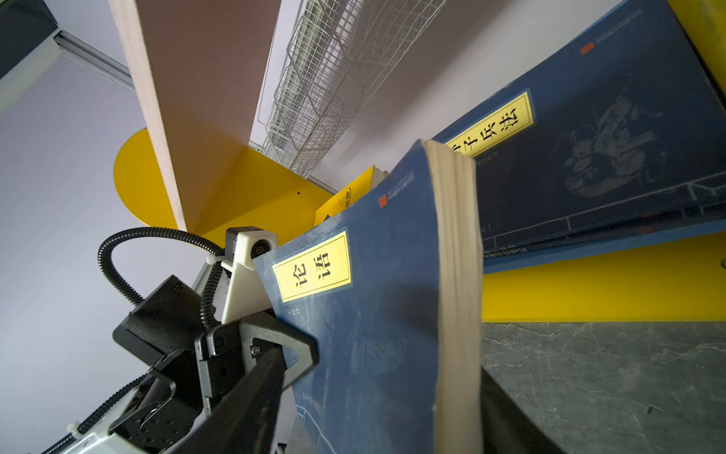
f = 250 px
- Please report the distance between the lens and the point at 479,84.
- I'd estimate 445 mm.
- From this vantage point, how far off is the point at 467,357?
- That's 75 mm.
- what's the real distance the point at 371,247 to the point at 443,426
- Approximately 68 mm.
- How far away from the viewer does the point at 369,242 sit?
- It's roughly 122 mm from the lens.
- The point at 593,131 or the point at 371,247, farther from camera?
- The point at 593,131 is further away.
- ok so the point at 466,62 and the point at 443,426, which one is further away from the camera in this shot
- It's the point at 466,62.
- Distance from the point at 466,62 to the point at 467,357?
- 464 mm
